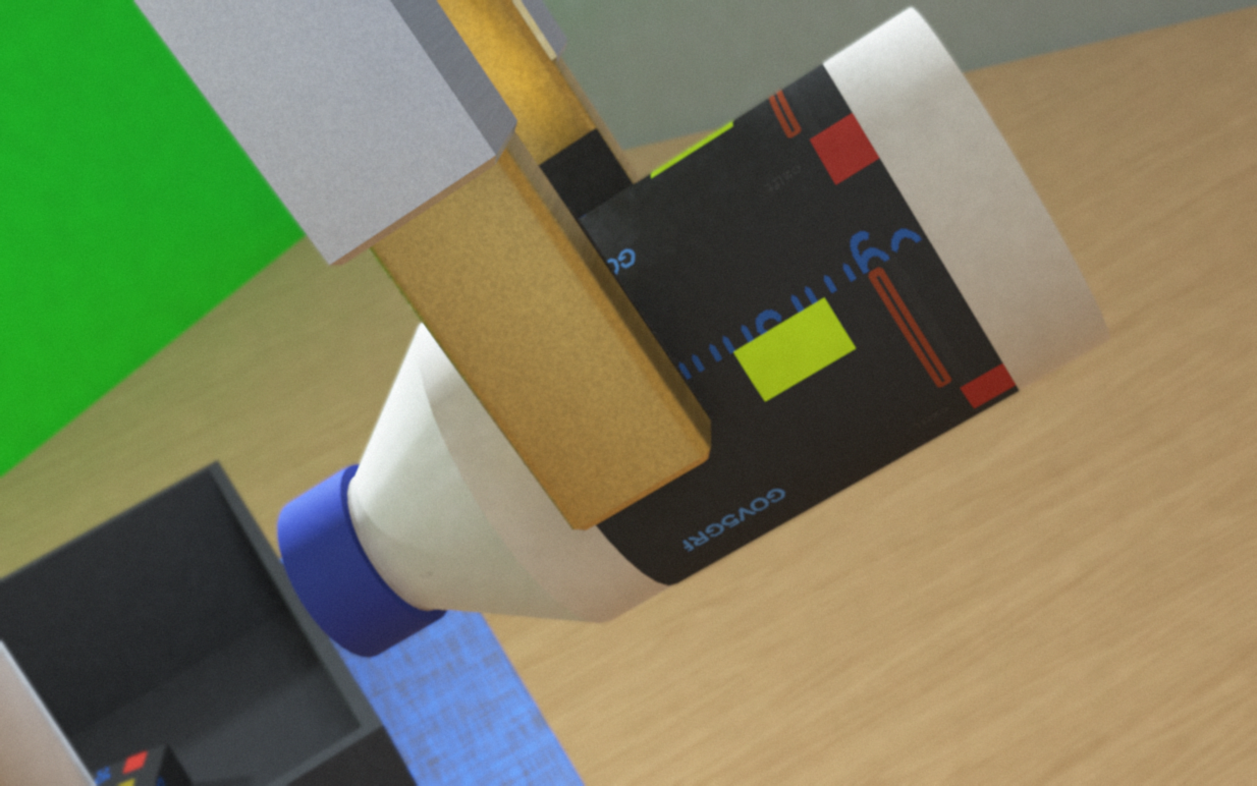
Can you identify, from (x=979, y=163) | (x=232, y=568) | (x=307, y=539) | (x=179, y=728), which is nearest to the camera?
(x=979, y=163)

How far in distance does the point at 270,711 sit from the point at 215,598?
117 mm

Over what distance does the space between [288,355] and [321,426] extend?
23.84 inches

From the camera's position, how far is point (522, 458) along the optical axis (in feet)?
0.648

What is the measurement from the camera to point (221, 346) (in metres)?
4.179

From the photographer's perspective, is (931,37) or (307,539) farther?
(307,539)

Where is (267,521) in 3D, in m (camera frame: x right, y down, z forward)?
(-0.726, 0.258, 2.991)

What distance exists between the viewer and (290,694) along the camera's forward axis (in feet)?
3.008

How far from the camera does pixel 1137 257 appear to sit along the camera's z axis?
8.458 feet

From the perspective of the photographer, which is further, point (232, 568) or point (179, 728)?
point (232, 568)

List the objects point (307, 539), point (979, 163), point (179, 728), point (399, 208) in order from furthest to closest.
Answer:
point (179, 728)
point (307, 539)
point (979, 163)
point (399, 208)

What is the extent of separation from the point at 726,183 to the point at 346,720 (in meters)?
0.713

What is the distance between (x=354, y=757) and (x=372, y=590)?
41.4cm

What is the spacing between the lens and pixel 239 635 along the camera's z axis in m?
1.005

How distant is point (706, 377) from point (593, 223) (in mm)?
33

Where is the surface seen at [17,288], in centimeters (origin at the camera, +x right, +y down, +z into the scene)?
(-163.9, -28.0, 398.6)

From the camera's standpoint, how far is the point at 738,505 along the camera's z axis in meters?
0.218

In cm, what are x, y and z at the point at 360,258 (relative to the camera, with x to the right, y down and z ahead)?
(-79.7, -39.9, 442.9)

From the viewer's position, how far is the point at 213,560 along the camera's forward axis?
0.985 m

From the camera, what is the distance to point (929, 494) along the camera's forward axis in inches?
85.61

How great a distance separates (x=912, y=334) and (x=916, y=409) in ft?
0.044

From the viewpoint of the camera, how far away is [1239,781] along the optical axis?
1504 millimetres
